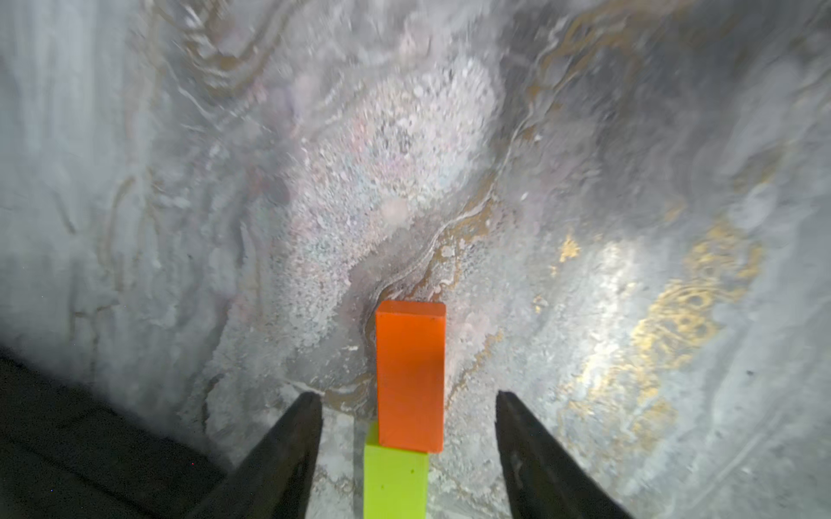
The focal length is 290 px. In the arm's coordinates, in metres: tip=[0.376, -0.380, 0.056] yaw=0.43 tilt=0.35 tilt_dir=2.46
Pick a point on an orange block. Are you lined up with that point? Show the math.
Orange block: pixel (410, 375)
Going straight down, the gripper lands at: (420, 363)
Gap right in the picture ≈ -0.005 m
Gap up in the picture ≈ -0.006 m
Picture right, in the arm's axes = (cos(yaw), sin(yaw)) = (cos(0.43), sin(0.43)) = (0.909, 0.417)
Picture up, in the arm's axes = (-sin(yaw), cos(yaw)) = (-0.417, 0.909)
Move = gap right × picture right + gap up × picture up = -0.005 × (0.909, 0.417) + (-0.006) × (-0.417, 0.909) = (-0.002, -0.008) m
Goal = tip + move = (0.376, -0.380) + (-0.002, -0.008) = (0.374, -0.388) m
Distance to move = √((-0.002)² + (-0.008)²) = 0.008 m
Lined up (within 0.02 m)? 0.008 < 0.02, so yes
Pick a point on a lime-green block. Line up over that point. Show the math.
Lime-green block: pixel (394, 481)
Going straight down, the gripper lands at: (420, 363)
Gap right in the picture ≈ -0.012 m
Gap up in the picture ≈ -0.058 m
Picture right, in the arm's axes = (cos(yaw), sin(yaw)) = (cos(0.43), sin(0.43)) = (0.909, 0.417)
Picture up, in the arm's axes = (-sin(yaw), cos(yaw)) = (-0.417, 0.909)
Move = gap right × picture right + gap up × picture up = -0.012 × (0.909, 0.417) + (-0.058) × (-0.417, 0.909) = (0.013, -0.058) m
Goal = tip + move = (0.376, -0.380) + (0.013, -0.058) = (0.389, -0.438) m
Distance to move = √(0.013² + (-0.058)²) = 0.059 m
Lined up already (within 0.02 m)? 0.059 ≥ 0.02, so no
